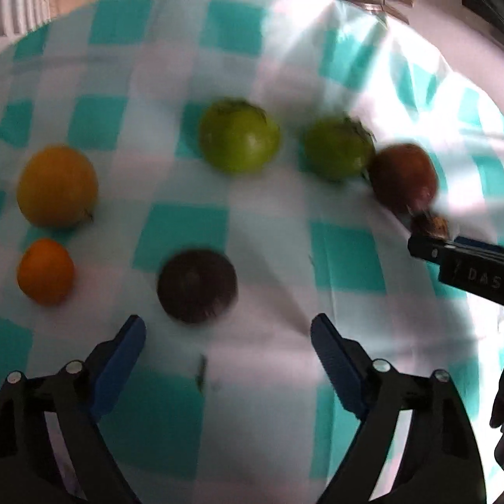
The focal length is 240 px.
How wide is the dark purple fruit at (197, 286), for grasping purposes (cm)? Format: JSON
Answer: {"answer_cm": 3.8}
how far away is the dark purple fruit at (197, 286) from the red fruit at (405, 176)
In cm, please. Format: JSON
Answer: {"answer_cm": 16.7}
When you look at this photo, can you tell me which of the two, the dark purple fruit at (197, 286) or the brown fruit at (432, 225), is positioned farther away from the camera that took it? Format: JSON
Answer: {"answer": "brown fruit"}
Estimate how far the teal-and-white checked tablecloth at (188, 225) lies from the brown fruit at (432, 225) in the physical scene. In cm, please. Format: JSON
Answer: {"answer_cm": 19.7}
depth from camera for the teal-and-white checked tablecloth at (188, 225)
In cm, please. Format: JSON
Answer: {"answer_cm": 15.1}
